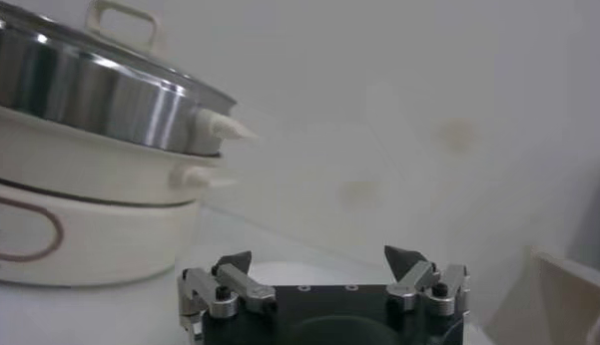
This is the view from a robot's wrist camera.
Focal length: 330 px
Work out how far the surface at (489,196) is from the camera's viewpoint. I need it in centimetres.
67.4 centimetres

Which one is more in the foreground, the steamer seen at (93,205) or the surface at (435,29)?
the steamer seen at (93,205)

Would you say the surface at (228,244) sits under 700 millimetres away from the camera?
yep

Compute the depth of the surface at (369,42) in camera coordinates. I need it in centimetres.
67.9 centimetres

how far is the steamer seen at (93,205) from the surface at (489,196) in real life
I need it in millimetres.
694 millimetres

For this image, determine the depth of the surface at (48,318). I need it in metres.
0.263 metres

